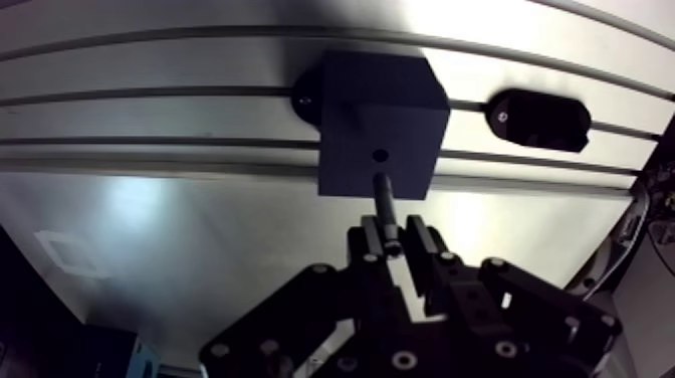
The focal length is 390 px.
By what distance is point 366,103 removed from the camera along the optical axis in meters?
0.21

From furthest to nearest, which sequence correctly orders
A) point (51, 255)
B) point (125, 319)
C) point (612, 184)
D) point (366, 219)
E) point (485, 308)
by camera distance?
point (125, 319)
point (51, 255)
point (612, 184)
point (366, 219)
point (485, 308)

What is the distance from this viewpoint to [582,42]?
0.765ft

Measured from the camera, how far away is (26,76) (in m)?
0.26

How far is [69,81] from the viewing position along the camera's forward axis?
0.884ft

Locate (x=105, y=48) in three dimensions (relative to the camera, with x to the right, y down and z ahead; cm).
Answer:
(-16.9, -11.2, 25.1)

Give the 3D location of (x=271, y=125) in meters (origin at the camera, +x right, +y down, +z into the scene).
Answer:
(-0.041, -0.054, 0.306)

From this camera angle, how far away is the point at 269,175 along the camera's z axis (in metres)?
0.33

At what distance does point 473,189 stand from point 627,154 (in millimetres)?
182

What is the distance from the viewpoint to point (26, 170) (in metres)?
0.33

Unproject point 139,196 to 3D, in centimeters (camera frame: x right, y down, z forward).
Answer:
(-18.3, 0.4, 35.3)

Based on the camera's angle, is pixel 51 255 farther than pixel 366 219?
Yes

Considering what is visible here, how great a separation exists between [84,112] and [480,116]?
34.1cm

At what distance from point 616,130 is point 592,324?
0.995ft

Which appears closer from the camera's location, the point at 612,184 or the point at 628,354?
the point at 612,184

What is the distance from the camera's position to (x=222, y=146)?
0.32m

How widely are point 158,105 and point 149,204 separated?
0.12 m

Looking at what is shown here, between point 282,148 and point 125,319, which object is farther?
point 125,319

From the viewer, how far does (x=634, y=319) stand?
1876 mm

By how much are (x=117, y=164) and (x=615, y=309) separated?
121.05 inches

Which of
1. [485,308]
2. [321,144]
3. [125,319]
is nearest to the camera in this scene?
[485,308]

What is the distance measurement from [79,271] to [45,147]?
22.6cm

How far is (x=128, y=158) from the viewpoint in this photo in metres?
0.33
